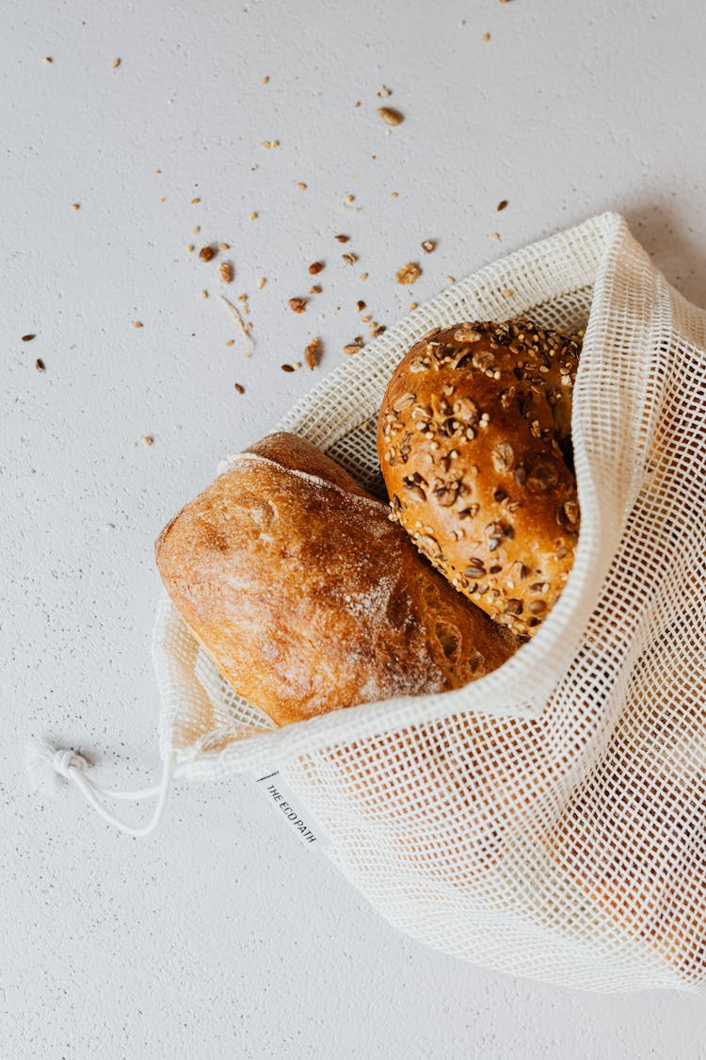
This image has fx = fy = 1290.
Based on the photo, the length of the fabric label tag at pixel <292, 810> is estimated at 3.4 centimeters.
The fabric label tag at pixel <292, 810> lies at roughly 47.5 centimeters from the camera.
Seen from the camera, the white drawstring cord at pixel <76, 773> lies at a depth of 48.7 centimeters.
